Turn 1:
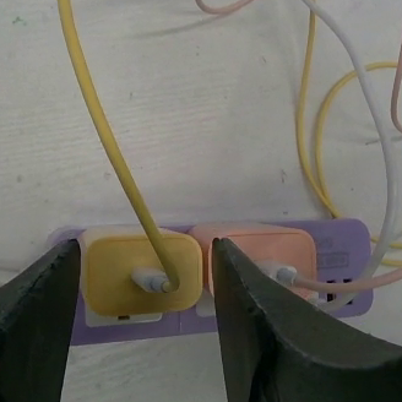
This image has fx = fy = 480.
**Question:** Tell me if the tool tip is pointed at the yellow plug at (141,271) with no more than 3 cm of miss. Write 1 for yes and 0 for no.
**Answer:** 1

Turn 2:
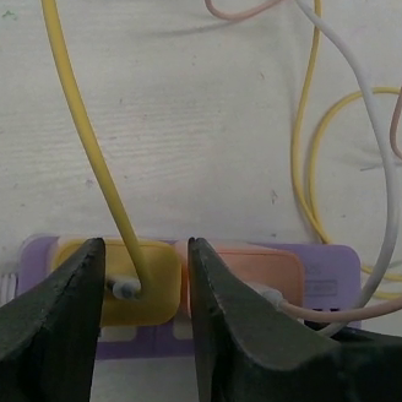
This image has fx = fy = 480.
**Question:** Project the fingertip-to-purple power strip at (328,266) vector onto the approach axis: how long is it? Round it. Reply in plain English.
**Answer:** 3 cm ahead.

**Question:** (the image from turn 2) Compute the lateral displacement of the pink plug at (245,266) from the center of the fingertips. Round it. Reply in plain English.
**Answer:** 3 cm right, roughly.

